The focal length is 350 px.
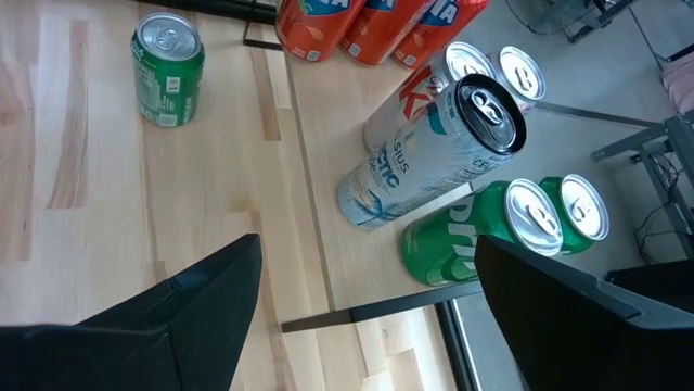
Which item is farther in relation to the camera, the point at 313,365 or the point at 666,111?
the point at 666,111

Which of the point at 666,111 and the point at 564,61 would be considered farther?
the point at 666,111

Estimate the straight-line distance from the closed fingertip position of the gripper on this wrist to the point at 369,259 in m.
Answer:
0.207

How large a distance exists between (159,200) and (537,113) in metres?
2.520

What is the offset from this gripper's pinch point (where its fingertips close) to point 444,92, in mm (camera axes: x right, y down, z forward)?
(47, -75, 95)

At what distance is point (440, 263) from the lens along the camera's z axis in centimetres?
28.4

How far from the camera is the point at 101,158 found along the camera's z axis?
37.7cm

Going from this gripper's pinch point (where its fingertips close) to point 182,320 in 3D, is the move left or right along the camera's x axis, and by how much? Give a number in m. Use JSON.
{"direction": "left", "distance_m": 0.039}

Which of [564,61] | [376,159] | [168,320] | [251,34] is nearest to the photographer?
[168,320]

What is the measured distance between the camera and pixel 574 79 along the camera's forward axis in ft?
9.045

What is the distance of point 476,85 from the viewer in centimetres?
20.6

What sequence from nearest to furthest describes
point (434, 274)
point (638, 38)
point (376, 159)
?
point (376, 159)
point (434, 274)
point (638, 38)

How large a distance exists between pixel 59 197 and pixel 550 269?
1.402 feet

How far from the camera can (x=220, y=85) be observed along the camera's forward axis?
1.547 feet

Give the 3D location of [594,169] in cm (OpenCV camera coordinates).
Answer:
(171.7, -14.5, 240.4)

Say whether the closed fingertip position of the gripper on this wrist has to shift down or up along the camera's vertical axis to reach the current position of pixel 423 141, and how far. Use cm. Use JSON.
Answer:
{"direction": "up", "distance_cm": 4.8}

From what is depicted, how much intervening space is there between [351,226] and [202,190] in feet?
0.659

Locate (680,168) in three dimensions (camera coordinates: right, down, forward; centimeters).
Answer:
(222.0, -14.5, 231.1)

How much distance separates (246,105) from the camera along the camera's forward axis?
47.8cm

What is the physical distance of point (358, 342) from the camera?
43.2 centimetres

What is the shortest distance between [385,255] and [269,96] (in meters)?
0.301

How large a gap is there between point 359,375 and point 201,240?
0.797ft

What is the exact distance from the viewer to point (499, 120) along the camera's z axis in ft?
0.668

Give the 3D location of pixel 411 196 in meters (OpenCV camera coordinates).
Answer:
(0.046, 0.003, 0.247)

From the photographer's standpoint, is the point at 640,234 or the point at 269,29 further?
the point at 640,234

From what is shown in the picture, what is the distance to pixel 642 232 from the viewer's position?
231.8 cm

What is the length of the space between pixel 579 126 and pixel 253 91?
9.053ft
